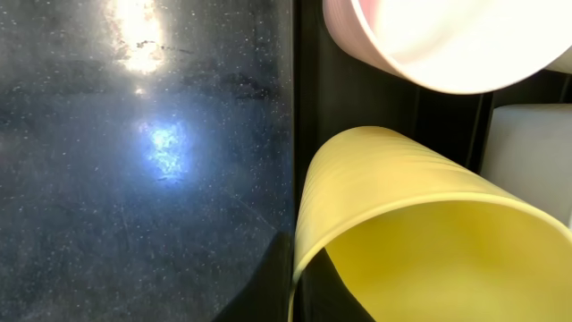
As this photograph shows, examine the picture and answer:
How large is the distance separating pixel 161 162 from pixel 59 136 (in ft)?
0.190

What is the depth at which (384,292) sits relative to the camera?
0.419 feet

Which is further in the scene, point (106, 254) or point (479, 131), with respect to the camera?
point (106, 254)

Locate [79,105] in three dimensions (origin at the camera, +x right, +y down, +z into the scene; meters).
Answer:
(-0.111, -0.031, 0.160)

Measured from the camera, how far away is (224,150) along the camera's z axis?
0.174 m

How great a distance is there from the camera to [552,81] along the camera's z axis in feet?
0.526

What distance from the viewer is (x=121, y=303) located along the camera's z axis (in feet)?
0.657

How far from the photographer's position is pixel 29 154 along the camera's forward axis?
0.166 m

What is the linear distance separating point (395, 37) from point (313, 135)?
0.229ft

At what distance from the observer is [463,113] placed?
0.143 meters

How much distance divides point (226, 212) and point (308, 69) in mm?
101

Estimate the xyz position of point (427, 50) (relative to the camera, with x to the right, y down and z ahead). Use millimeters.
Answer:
(77, -58, 149)

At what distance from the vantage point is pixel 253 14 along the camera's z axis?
15.3 cm

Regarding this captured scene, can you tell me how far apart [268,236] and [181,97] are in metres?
0.103

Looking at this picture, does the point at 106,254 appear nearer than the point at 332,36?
No

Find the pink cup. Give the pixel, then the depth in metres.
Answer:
[447, 40], 0.142 metres

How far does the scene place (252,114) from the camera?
0.169m
